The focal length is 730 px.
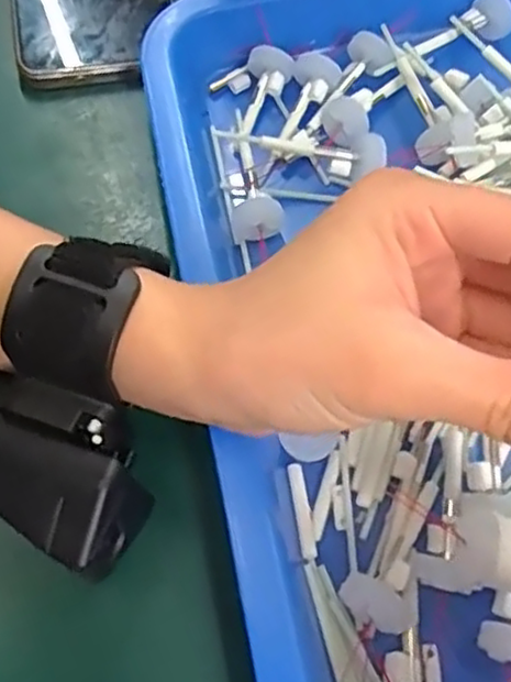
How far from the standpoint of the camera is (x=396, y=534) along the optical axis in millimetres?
252

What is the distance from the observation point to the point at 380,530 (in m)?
0.256

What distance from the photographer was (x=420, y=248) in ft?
0.625

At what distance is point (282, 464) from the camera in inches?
10.43

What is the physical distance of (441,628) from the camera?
0.806 feet

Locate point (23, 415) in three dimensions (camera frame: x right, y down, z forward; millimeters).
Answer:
(-70, 21, 223)

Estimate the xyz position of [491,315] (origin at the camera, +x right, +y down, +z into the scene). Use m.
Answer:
(0.067, -0.009, 0.213)

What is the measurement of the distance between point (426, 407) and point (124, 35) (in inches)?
9.26

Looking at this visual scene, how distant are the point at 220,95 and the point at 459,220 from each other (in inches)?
6.78

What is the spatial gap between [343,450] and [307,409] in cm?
7.9

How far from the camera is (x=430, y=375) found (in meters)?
0.177

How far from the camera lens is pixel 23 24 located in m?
0.320

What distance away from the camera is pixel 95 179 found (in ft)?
0.997

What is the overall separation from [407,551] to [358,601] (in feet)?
0.074

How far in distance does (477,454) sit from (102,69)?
0.732ft

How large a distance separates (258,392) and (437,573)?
0.299 feet

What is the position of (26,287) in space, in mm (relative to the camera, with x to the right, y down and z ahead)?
(-66, -16, 207)

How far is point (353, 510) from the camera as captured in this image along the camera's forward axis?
259 millimetres
